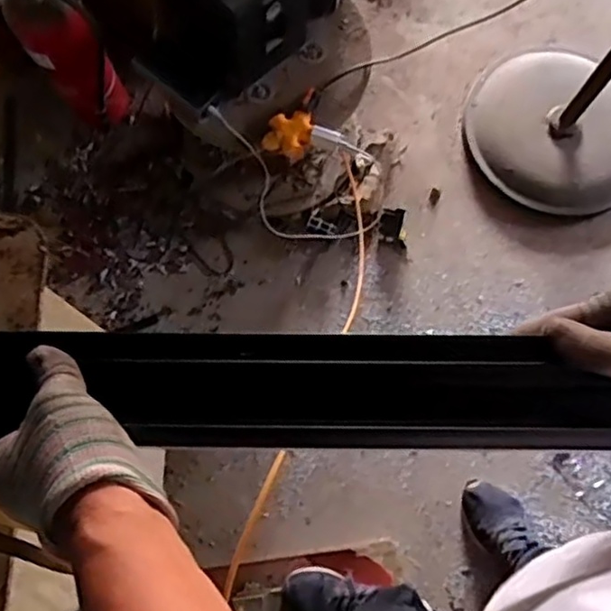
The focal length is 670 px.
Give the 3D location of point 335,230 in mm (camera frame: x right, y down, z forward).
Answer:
(63, -162, 1427)

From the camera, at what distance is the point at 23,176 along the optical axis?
4.892 feet

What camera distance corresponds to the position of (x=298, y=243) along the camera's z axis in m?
1.420

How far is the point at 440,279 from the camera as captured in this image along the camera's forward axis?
1.440 meters

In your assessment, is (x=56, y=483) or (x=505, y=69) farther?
(x=505, y=69)

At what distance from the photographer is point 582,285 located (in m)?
1.445

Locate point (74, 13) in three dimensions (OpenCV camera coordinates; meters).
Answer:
(-0.407, -0.515, 1.148)

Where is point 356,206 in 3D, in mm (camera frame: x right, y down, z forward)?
(110, -218, 1453)

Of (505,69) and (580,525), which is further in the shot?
(505,69)

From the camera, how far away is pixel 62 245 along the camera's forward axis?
4.777 feet

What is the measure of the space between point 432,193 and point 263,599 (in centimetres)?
89.8

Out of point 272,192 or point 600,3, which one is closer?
point 272,192

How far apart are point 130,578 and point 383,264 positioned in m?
1.181

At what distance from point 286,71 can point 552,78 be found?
2.389 ft

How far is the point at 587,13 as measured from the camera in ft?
5.304

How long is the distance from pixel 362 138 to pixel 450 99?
23.8cm

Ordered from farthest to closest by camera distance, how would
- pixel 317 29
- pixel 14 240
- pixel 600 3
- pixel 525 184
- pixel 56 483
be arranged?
1. pixel 600 3
2. pixel 525 184
3. pixel 317 29
4. pixel 14 240
5. pixel 56 483

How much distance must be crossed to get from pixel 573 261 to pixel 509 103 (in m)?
0.383

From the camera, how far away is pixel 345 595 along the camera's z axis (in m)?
1.193

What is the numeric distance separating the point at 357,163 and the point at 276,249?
0.253 metres

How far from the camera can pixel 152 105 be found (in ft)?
4.991

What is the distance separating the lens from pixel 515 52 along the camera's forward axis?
1.572 meters

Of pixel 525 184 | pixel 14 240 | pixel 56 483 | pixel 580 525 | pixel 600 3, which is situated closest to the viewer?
pixel 56 483
